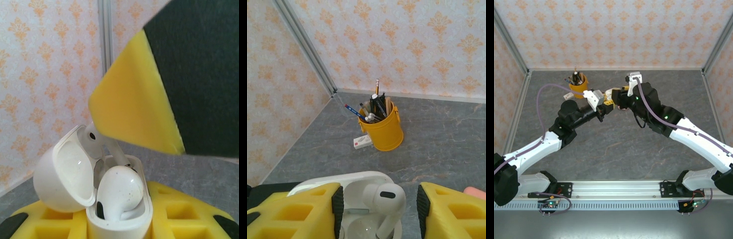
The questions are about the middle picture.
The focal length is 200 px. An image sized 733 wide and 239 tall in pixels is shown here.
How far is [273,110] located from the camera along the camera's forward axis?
27.81 inches

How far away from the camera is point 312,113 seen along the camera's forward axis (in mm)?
849

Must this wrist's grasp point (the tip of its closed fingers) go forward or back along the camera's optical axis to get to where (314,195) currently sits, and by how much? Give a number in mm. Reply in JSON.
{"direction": "back", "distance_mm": 17}

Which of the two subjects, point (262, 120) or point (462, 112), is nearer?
point (462, 112)

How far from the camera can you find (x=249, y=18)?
0.607 m

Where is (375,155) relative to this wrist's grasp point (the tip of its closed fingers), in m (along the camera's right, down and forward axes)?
(0.018, 0.067, 0.448)

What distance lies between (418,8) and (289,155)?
59.1cm

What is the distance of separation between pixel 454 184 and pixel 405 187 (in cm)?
10.9

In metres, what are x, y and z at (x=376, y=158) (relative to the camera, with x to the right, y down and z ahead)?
(0.028, 0.108, 0.533)

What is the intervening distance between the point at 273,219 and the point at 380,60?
0.645 meters

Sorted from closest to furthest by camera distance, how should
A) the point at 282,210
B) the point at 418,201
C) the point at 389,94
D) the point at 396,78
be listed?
1. the point at 282,210
2. the point at 418,201
3. the point at 396,78
4. the point at 389,94

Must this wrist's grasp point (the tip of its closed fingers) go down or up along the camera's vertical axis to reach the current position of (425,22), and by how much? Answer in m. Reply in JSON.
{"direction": "up", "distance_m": 0.287}

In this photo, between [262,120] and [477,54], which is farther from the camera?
[262,120]

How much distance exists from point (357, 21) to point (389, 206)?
60.0cm

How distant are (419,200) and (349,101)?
2.284 feet

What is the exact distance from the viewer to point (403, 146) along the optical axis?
528 mm

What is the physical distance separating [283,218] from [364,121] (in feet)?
1.420

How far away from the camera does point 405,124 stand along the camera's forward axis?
580 millimetres

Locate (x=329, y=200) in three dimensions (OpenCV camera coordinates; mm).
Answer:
(-14, 30, 74)

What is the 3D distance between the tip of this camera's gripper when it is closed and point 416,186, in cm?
38.1

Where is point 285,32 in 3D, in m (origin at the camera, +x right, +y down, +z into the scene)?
(-0.286, -0.310, 0.703)

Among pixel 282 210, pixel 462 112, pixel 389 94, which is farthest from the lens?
pixel 389 94

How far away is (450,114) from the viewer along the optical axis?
21.45 inches

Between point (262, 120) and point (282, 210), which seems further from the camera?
point (262, 120)

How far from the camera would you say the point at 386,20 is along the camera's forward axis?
53.9cm

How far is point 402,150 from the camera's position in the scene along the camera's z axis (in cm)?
52.1

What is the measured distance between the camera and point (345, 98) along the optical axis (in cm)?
79.8
